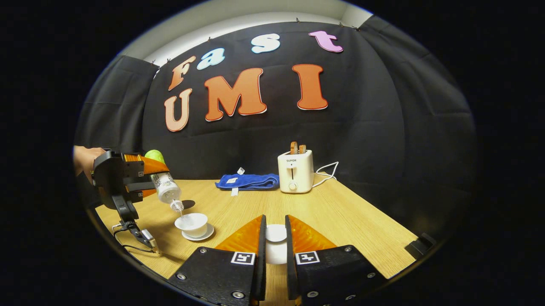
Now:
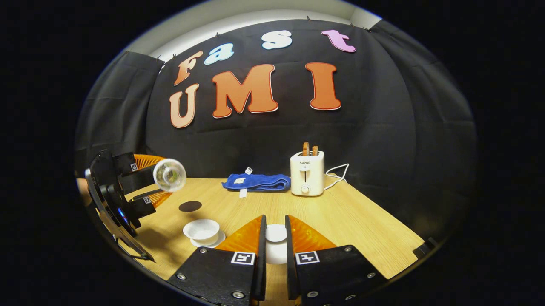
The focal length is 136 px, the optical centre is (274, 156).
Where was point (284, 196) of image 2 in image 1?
[273, 194]
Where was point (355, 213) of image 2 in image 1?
[341, 208]
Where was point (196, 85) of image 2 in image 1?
[190, 89]
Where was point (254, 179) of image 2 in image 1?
[245, 179]
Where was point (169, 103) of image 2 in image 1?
[164, 107]
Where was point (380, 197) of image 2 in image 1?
[373, 194]
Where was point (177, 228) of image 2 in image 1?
[170, 223]
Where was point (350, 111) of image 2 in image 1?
[337, 110]
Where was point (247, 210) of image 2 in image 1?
[237, 207]
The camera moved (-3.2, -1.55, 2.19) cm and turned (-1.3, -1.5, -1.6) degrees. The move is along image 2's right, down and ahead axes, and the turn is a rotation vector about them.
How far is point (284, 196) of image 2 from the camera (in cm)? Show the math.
Same point in image 1: (273, 194)
Lens distortion: too large to triangulate
Depth by eye ≈ 49.1 cm
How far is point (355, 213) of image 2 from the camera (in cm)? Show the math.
Same point in image 1: (341, 208)
Lens distortion: too large to triangulate
Depth by eye ≈ 29.6 cm
